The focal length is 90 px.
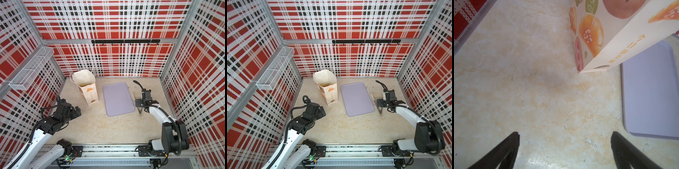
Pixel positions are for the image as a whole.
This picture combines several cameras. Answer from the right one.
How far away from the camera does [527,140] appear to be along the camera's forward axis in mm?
241

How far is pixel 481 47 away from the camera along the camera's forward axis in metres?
0.262

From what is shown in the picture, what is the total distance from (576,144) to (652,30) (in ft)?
0.939

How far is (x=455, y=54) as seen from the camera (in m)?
0.244

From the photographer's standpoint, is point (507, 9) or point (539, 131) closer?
point (539, 131)

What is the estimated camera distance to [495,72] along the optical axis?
0.257m

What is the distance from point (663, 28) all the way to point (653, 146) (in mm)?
344

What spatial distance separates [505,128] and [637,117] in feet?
1.312

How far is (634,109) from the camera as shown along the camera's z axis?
0.329 metres

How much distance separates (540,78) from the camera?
28.2 centimetres

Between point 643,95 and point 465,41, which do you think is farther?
point 643,95

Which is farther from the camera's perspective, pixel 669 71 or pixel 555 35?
pixel 669 71

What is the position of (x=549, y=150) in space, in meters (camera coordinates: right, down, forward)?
(-0.045, 0.159, 0.248)

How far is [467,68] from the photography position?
0.799ft

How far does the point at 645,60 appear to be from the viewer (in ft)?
1.275

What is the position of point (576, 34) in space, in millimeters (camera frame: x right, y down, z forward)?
(29, -142, 291)

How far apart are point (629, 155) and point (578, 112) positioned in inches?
8.68
